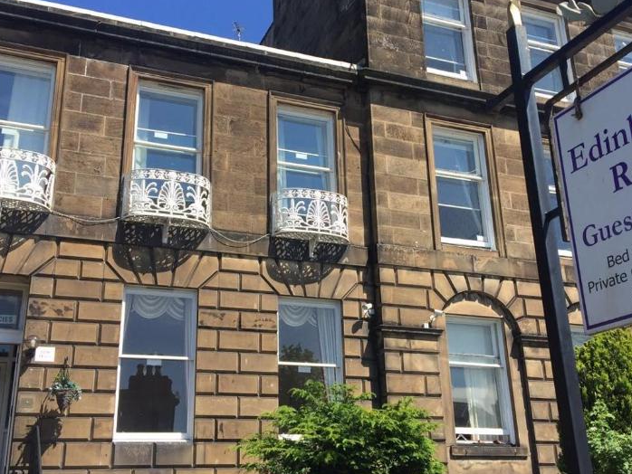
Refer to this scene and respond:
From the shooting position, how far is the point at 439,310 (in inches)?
530

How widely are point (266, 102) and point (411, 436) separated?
23.1ft

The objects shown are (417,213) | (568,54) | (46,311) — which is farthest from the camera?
(417,213)

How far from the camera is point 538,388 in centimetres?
1370

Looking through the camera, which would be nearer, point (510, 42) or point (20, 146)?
point (510, 42)

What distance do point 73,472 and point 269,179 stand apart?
5755 millimetres

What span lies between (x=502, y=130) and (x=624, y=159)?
10745 mm

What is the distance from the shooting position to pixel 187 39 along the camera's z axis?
13340 millimetres

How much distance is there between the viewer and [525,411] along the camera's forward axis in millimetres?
13527

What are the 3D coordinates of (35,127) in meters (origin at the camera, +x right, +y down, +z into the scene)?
(-4.60, -1.79, 12.23)

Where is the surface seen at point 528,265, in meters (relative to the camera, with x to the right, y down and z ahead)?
(4.11, 0.55, 14.45)

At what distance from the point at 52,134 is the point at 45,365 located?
379 centimetres

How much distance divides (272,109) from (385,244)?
10.7ft

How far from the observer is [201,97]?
532 inches

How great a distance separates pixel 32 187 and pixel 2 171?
48 cm

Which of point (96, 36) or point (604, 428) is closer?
point (604, 428)

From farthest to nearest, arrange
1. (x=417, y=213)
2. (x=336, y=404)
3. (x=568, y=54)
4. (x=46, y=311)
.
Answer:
(x=417, y=213) > (x=46, y=311) > (x=336, y=404) > (x=568, y=54)

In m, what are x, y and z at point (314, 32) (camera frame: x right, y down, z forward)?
(-0.03, -4.73, 17.11)

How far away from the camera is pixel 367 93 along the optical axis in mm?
14468

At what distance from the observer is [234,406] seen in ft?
38.7

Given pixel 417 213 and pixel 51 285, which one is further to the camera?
pixel 417 213

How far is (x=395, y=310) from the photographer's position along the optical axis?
1314 cm

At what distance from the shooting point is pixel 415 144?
14429 millimetres
